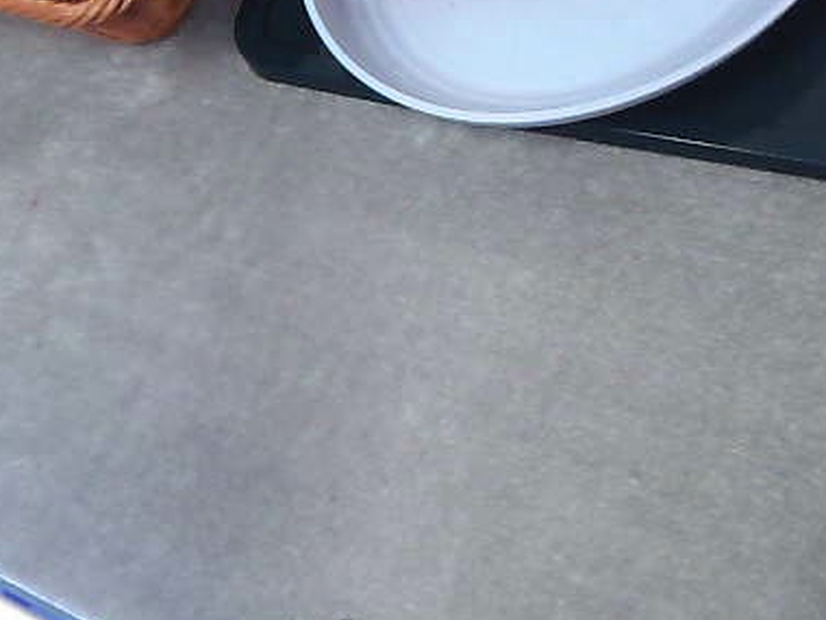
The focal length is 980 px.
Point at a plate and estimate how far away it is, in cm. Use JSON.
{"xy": [614, 1], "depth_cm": 34.8}
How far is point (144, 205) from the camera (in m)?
0.404
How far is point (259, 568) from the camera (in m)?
0.335
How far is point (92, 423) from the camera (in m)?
0.379
